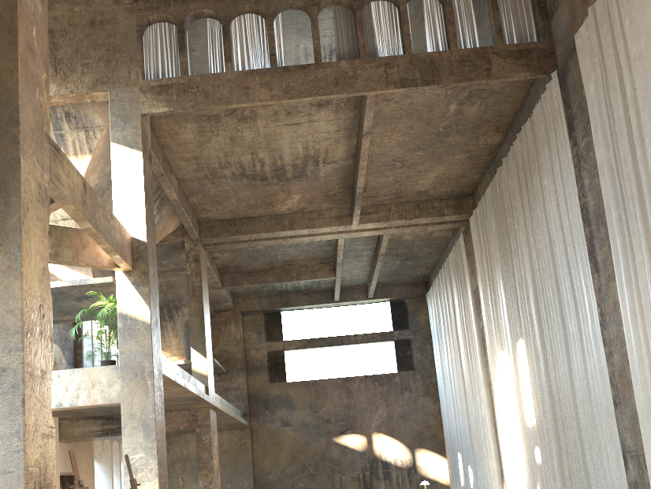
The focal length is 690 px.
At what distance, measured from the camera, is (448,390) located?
2573cm

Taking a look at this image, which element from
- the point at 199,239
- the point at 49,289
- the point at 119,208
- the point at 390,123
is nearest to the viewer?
the point at 49,289

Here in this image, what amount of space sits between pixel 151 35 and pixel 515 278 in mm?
9669

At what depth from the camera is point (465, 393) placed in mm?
22778

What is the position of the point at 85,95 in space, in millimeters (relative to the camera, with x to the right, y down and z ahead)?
(-4696, -2872, 13962)

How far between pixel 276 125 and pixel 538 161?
5632 millimetres

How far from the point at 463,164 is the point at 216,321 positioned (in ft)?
46.6

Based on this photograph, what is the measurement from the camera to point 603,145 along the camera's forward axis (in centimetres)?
1161

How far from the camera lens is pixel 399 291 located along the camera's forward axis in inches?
1164

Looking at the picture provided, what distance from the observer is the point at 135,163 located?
13.4 m

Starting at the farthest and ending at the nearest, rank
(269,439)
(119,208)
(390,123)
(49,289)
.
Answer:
(269,439) → (390,123) → (119,208) → (49,289)

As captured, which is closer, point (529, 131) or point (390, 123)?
point (529, 131)

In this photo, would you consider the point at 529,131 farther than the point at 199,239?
No

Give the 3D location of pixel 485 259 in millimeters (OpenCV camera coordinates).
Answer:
(4358, 421, 19275)

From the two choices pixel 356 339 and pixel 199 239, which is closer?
pixel 199 239

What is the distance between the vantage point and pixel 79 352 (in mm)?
21609

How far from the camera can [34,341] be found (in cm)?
557

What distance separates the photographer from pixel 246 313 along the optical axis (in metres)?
29.6

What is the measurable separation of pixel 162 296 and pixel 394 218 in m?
9.25

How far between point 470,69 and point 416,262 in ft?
44.5

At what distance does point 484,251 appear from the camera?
63.2 ft

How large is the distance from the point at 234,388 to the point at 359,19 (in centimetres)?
1783

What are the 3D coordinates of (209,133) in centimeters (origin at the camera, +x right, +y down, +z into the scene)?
(-260, -243, 1589)
